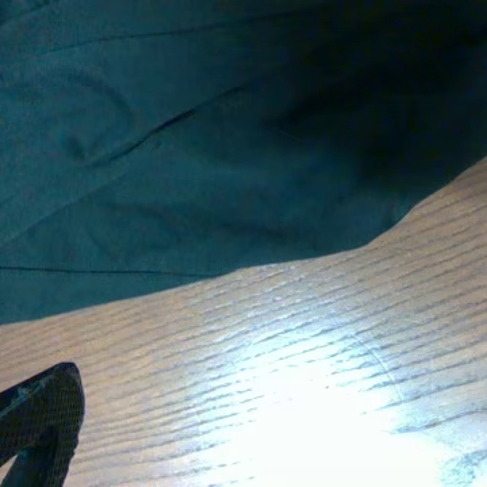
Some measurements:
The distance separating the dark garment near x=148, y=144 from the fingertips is 15 cm.
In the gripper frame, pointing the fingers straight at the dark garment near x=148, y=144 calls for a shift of 7 cm to the left and 3 cm up.
